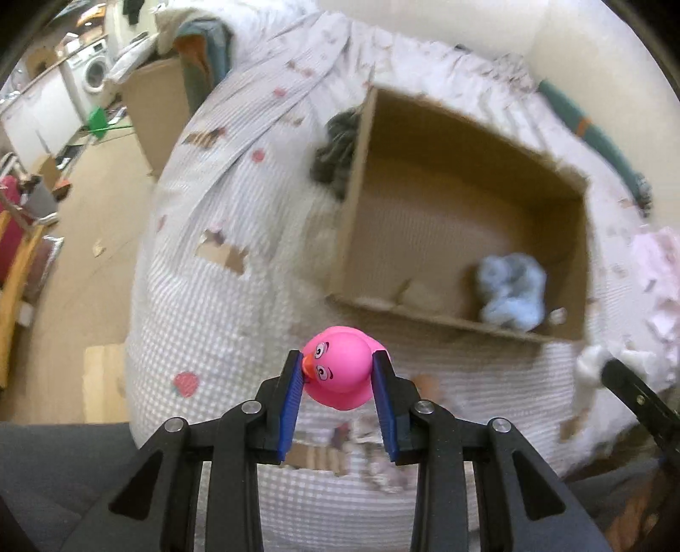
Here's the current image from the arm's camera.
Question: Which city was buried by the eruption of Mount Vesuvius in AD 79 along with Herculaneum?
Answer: Pompeii was buried by that eruption.

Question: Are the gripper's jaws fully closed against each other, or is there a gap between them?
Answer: There's a gap between them.

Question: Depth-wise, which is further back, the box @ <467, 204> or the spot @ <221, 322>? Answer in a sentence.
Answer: The box lies farther out.

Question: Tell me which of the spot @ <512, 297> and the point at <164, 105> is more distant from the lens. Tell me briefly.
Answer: The point at <164, 105>.

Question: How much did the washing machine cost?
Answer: The photo can't tell me that.

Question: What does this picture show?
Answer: A gripper holds a pink toy with a cartoon face above a patterned sheet, with an open box holding a pale blue item nearby and a washing machine in the background.

